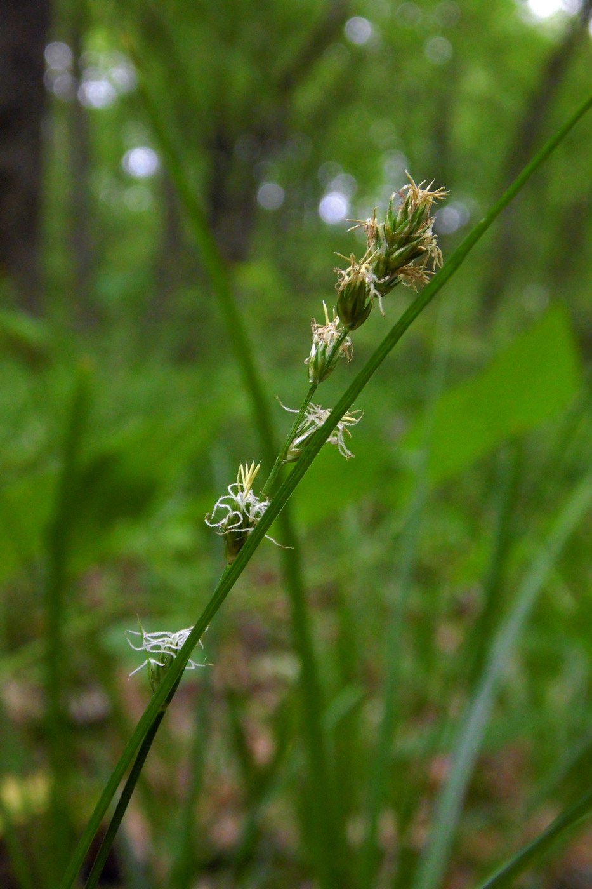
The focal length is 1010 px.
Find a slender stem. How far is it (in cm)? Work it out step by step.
Position in the image: (287, 444)
Endpoints: (263, 496), (314, 383)
Span in the image = sqrt((314 - 263)^2 + (496 - 383)^2) = 124 px
Physical span: about 1.1 cm
Distance = focal length * physical span / span in the image = 1010 * 1.1 / 124 = 9.0 cm
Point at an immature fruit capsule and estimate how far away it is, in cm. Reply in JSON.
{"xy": [355, 293], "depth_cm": 9.2}
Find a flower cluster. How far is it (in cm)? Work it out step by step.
Position in the image: (390, 254)
Endpoints: (344, 326), (436, 188)
Span in the image = sqrt((436 - 344)^2 + (326 - 188)^2) = 166 px
Physical span: about 1.5 cm
Distance = focal length * physical span / span in the image = 1010 * 1.5 / 166 = 9.1 cm
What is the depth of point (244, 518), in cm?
9.7
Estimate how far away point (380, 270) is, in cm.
9.2
